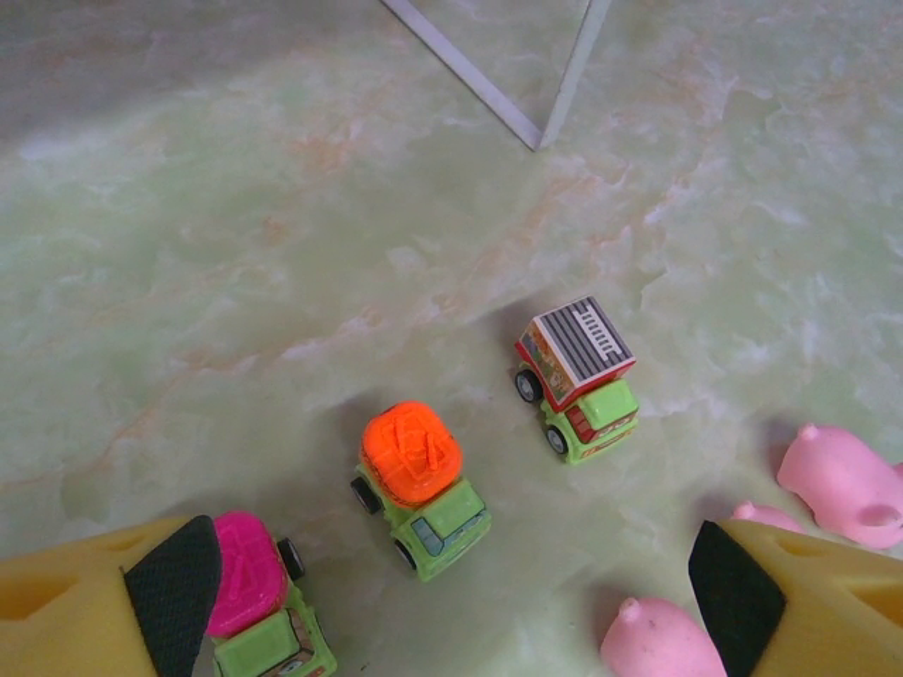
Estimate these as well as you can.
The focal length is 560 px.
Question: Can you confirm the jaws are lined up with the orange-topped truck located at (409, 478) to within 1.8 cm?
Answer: No

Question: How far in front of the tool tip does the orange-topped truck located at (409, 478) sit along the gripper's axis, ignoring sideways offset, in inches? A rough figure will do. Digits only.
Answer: 2

